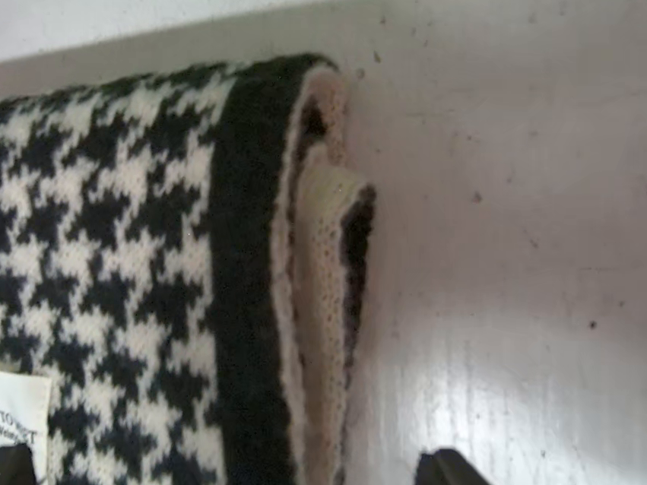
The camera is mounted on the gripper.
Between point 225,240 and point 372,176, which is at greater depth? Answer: point 372,176
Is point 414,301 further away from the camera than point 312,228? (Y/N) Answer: Y
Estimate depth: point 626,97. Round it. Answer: 13 centimetres
